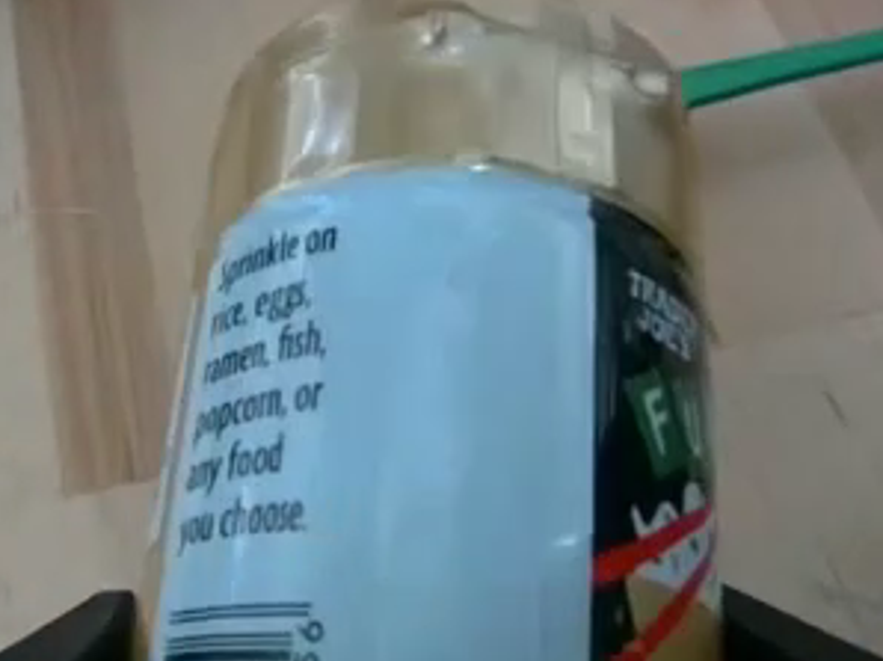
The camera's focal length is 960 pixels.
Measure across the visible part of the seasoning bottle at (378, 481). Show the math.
True size: about 5.2 cm
Edges: (161, 481), (712, 481)
Size in the image = 712 - 161 = 551 px
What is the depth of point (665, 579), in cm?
8.1
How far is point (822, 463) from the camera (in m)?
0.14
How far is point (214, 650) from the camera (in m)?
0.08
